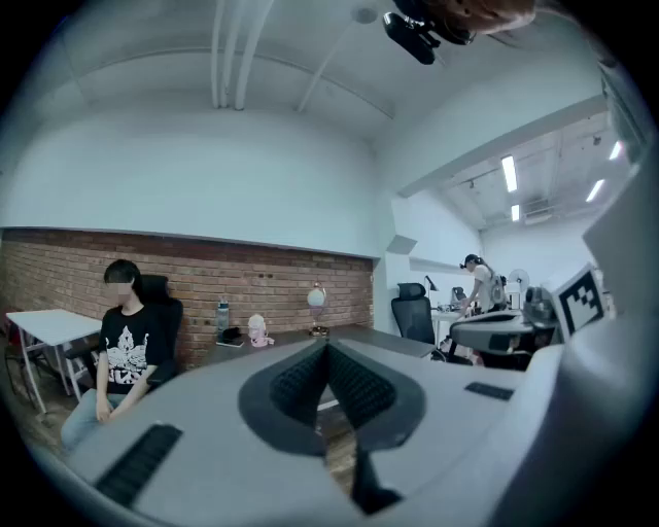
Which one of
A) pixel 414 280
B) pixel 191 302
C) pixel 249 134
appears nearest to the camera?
pixel 191 302

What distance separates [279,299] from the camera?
3.759 feet

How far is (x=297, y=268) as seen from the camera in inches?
49.25

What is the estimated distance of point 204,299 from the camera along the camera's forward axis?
0.891 meters

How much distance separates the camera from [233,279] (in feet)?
3.305

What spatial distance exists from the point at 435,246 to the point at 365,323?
68.53 inches

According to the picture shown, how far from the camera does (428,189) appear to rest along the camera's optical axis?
2.500 meters

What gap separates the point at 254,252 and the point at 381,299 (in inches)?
48.74

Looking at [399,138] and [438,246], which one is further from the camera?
[438,246]

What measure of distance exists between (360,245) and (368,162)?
1.151m

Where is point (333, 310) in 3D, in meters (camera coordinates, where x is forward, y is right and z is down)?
(1.342, 0.055, 0.427)

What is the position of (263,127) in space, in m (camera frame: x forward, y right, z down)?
(1.113, -0.596, -1.269)

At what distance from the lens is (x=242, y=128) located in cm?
101.7

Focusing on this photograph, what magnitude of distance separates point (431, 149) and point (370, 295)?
1617mm

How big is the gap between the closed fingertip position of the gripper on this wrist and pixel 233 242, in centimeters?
109.7

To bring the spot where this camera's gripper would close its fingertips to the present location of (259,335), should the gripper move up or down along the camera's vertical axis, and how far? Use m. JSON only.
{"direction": "down", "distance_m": 0.412}

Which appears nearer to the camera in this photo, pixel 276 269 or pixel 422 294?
pixel 276 269

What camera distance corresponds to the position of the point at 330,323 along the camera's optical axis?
130.7cm

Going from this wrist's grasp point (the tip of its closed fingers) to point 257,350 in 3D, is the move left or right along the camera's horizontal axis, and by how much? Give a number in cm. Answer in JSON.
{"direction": "left", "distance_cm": 38.2}

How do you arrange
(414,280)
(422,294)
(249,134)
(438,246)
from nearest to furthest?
(249,134), (422,294), (414,280), (438,246)

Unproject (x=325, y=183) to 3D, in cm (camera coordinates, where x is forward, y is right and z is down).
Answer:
(134.1, -0.9, -73.0)

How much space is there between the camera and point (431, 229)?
2.222 meters

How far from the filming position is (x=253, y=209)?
3.312 feet

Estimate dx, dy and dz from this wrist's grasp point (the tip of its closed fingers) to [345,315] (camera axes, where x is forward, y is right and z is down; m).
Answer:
(1.284, 0.164, 0.442)

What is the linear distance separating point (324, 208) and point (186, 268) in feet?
3.813

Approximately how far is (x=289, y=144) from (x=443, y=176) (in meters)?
1.513

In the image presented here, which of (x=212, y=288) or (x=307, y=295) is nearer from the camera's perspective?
(x=212, y=288)
